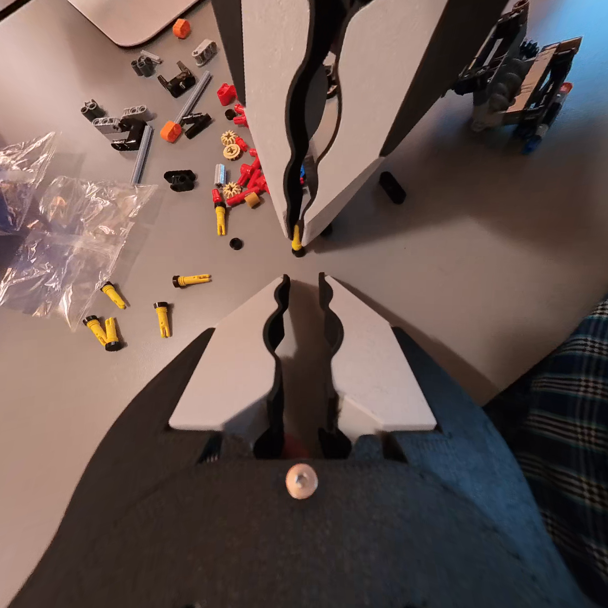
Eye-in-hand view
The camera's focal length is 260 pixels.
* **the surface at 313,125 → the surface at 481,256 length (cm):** 11.8
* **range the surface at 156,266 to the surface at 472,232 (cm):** 20.2
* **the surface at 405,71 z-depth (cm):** 8.0
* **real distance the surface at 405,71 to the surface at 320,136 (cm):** 11.4
